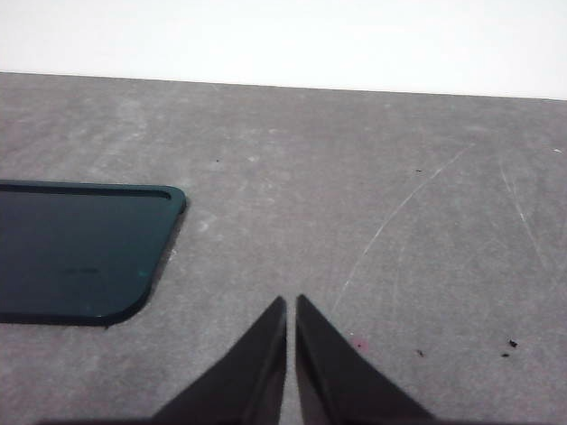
1. What depth would a depth sensor at the camera report for the spot at <164, 260>?
A. 45 cm B. 31 cm
B
2. What's the distance from my viewpoint to the spot at <175, 15>?
A. 12 cm B. 64 cm C. 36 cm D. 21 cm
B
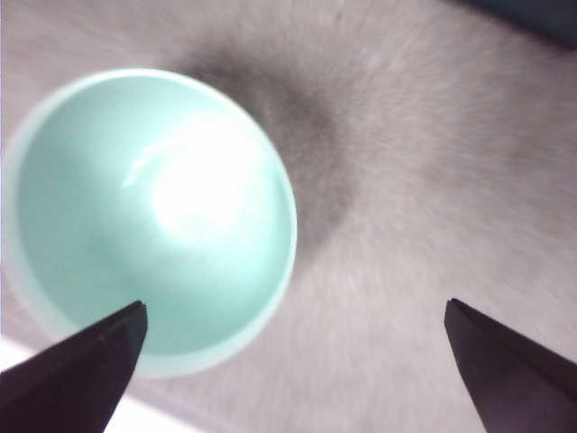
3. What depth would a depth sensor at the camera report for the spot at <438, 294>?
A. 21 cm B. 14 cm C. 31 cm D. 9 cm
A
4. What's the distance from my viewpoint to the spot at <37, 273>?
A. 5 cm B. 7 cm C. 17 cm D. 11 cm
C
